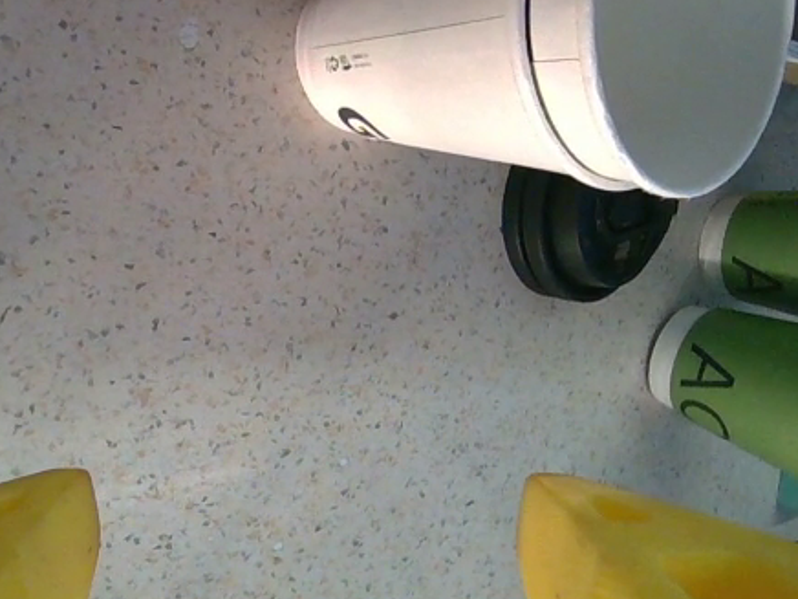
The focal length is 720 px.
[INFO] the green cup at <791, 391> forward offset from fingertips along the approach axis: 20.6 cm
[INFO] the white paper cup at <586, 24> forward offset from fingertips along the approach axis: 8.0 cm
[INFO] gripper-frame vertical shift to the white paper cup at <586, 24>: 4.8 cm up
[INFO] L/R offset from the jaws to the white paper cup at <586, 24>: 5.5 cm right
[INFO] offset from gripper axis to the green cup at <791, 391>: 23.1 cm right and 14.1 cm down
